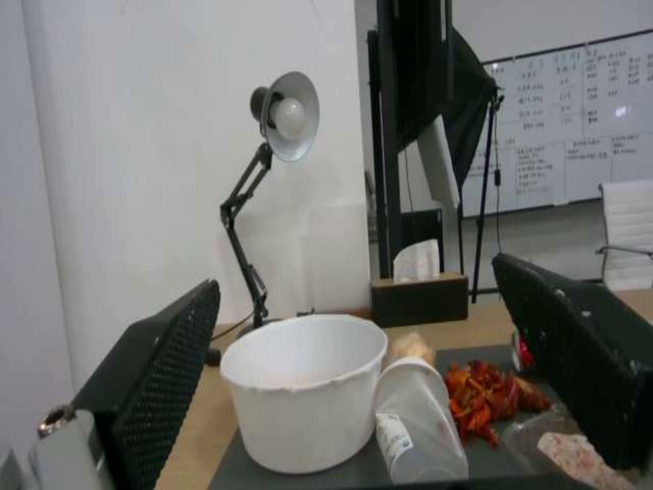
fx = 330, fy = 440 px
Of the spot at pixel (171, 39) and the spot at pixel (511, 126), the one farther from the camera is the spot at pixel (511, 126).
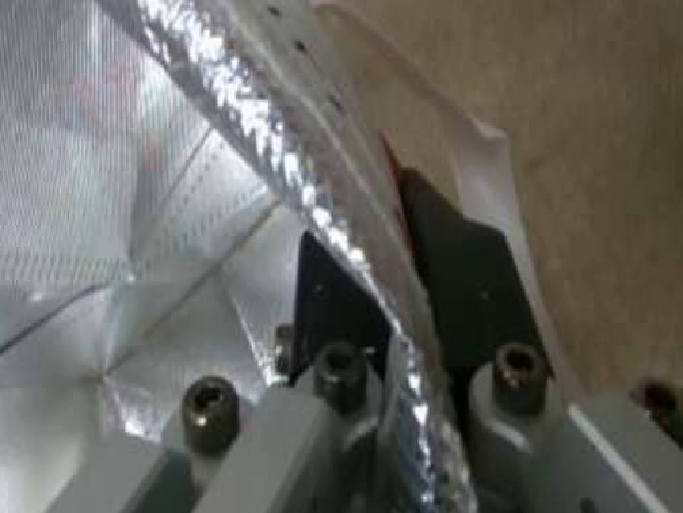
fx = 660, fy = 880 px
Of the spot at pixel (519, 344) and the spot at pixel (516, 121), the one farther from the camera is the spot at pixel (516, 121).
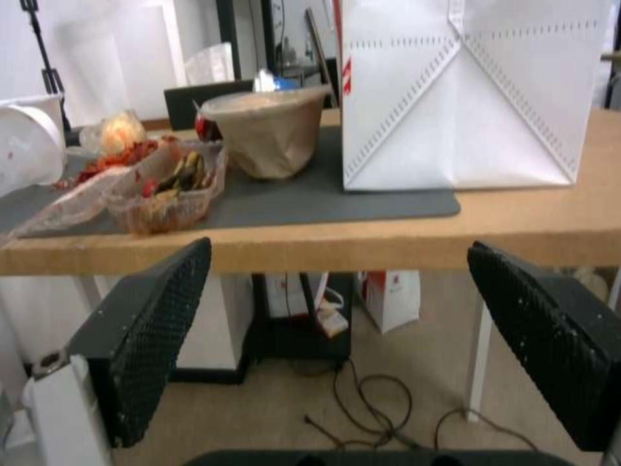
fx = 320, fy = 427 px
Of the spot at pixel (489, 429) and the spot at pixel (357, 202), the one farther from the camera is the spot at pixel (489, 429).
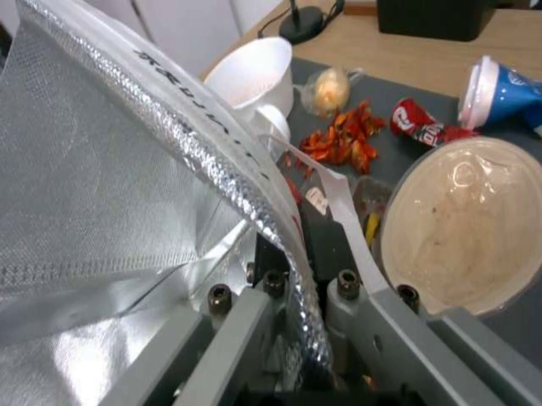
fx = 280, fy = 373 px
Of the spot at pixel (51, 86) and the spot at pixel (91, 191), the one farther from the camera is the spot at pixel (91, 191).
